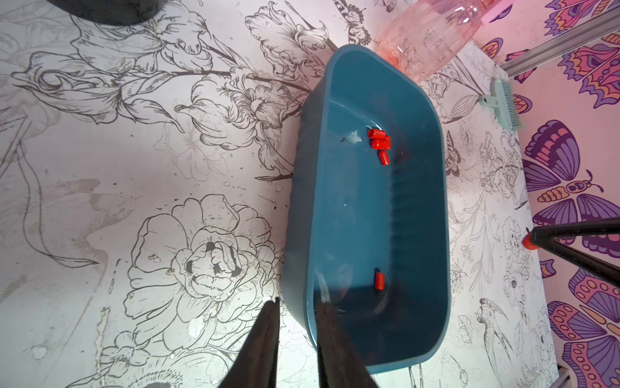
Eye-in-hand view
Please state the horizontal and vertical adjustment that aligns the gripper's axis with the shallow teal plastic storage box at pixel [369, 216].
0.082m to the right; 0.051m down
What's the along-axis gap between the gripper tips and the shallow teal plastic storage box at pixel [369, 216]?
~0.152m
